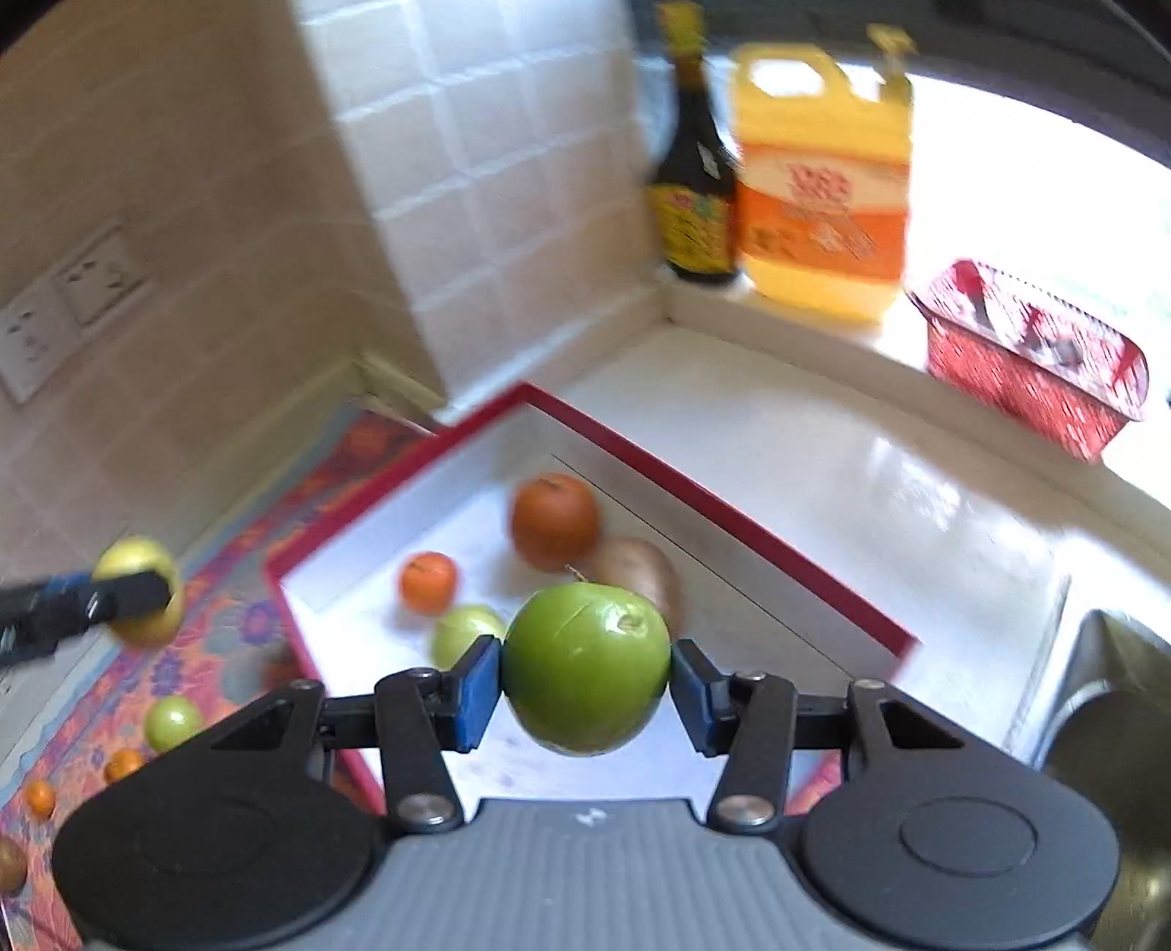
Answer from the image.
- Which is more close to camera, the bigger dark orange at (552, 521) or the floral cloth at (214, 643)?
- The bigger dark orange is in front.
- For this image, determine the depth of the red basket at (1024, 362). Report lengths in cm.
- I'd estimate 26 cm.
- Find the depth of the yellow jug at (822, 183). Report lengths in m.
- I'd estimate 0.32 m.
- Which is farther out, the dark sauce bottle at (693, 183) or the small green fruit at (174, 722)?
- The dark sauce bottle is further away.
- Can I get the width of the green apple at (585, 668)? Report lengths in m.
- Probably around 0.04 m.
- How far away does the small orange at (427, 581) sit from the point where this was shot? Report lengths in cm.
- 32 cm from the camera.
